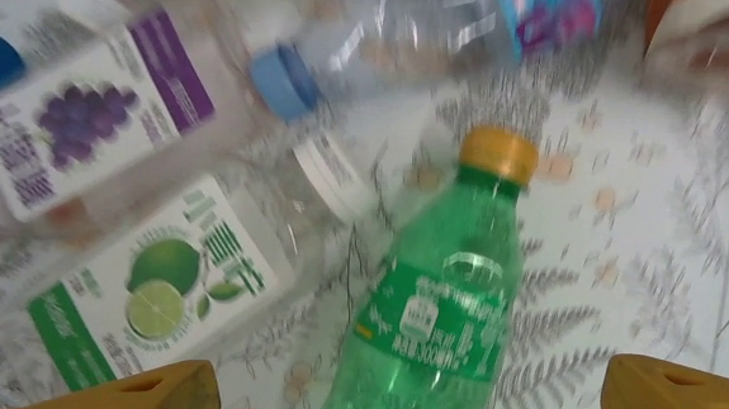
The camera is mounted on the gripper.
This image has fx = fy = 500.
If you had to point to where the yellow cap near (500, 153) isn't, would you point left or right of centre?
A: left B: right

A

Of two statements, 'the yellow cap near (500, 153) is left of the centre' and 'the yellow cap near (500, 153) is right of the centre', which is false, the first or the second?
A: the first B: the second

A

